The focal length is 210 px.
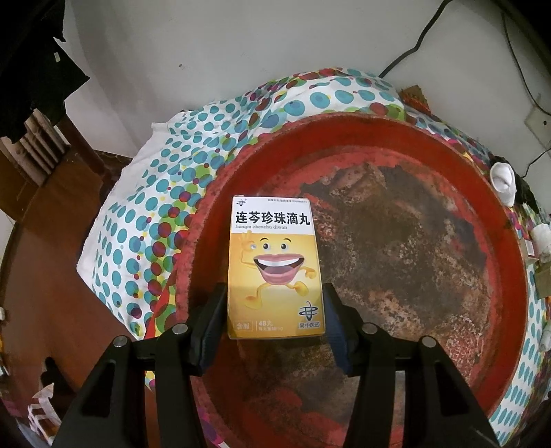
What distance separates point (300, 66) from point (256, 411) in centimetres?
46.9

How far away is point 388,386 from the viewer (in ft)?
0.148

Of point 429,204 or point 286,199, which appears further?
point 429,204

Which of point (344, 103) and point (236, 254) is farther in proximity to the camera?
point (344, 103)

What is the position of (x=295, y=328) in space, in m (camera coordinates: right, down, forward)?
(0.011, 0.049, 0.102)

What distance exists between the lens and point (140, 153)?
1.358 feet

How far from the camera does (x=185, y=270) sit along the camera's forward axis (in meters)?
0.110

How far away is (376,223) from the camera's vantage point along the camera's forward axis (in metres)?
0.163

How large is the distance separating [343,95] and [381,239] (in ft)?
0.613

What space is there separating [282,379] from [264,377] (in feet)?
0.039

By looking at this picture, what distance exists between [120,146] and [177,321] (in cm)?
117.4

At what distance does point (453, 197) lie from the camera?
175 millimetres

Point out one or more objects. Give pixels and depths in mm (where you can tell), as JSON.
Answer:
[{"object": "yellow medicine box", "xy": [276, 269], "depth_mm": 115}, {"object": "red tray", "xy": [496, 276]}]

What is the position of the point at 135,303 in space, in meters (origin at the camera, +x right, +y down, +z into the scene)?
(-0.216, 0.107, 0.265)

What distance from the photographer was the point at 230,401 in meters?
0.095

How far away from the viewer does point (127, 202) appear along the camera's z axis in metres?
0.305

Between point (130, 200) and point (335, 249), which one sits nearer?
point (335, 249)

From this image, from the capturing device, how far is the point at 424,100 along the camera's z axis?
236 millimetres
